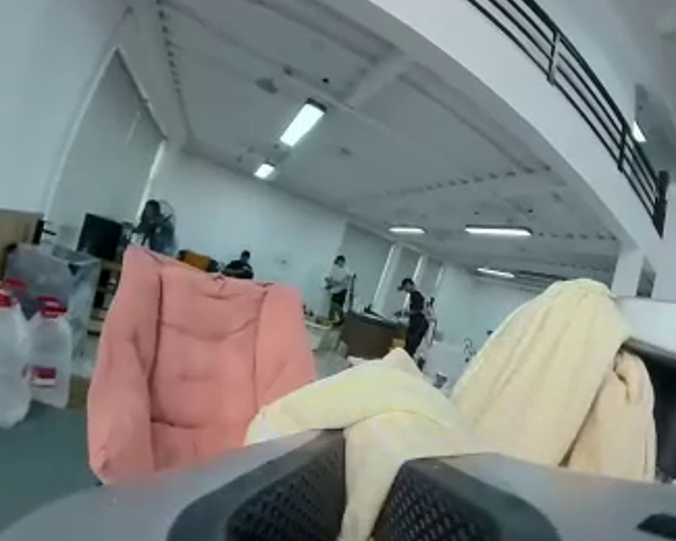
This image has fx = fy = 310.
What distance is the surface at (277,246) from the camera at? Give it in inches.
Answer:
277.9 in
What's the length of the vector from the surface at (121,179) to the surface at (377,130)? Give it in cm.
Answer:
375.7 cm
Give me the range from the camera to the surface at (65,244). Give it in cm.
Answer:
296.3 cm
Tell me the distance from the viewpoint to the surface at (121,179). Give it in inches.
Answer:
163.0 in
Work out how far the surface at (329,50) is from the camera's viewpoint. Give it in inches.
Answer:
99.1 in
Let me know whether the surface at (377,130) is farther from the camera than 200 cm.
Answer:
Yes
